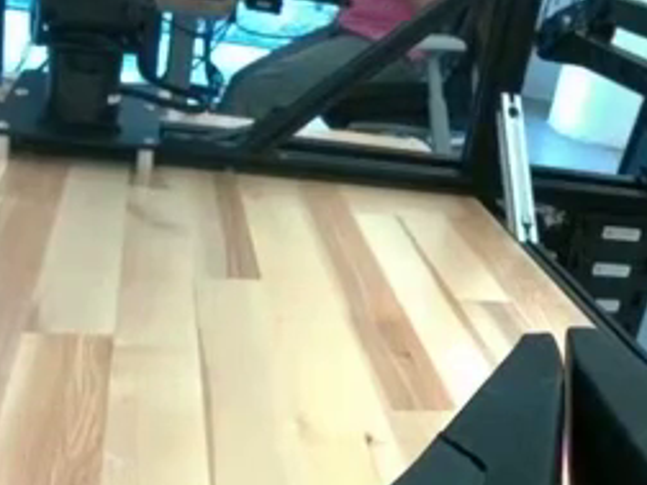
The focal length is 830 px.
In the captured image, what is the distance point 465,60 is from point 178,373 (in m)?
0.510

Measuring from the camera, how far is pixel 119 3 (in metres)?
0.689

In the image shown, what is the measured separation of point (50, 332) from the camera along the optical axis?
0.473 meters

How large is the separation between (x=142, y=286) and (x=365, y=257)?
0.560ft

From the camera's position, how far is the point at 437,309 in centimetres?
56.8

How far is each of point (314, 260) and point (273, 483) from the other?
9.89 inches

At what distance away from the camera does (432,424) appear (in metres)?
0.437

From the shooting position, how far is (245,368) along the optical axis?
46.5 centimetres

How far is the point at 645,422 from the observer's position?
7.3 cm

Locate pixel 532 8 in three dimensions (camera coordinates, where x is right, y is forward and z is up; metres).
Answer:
(0.195, 0.753, 0.219)

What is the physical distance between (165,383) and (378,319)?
15.1 cm

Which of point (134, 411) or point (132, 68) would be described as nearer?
point (134, 411)

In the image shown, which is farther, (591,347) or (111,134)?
(111,134)

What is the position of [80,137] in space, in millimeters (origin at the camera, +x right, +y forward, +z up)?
(-191, 717, 86)

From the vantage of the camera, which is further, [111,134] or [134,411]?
[111,134]

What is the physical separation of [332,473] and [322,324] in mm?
144

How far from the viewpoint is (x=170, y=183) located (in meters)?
0.712

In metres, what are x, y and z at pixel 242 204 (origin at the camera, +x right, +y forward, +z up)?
(-0.062, 0.695, 0.031)

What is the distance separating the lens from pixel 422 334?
0.529 m

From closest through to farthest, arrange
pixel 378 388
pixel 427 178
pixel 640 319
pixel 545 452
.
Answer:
pixel 545 452 → pixel 378 388 → pixel 427 178 → pixel 640 319

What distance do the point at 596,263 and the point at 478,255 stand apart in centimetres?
25.6

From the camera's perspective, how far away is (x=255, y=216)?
2.214 ft

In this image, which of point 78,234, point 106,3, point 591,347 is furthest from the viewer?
point 106,3
